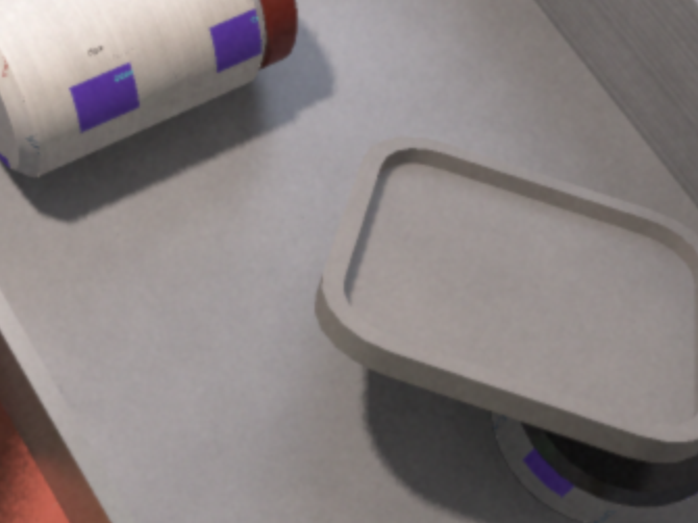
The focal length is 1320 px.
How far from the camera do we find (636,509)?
0.478 meters

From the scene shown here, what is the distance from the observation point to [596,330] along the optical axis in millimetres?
484

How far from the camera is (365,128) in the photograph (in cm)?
56.5

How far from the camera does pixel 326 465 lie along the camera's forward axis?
491 mm

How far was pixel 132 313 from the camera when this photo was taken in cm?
50.4

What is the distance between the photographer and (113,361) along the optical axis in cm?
49.3

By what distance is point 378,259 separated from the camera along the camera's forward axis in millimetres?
482
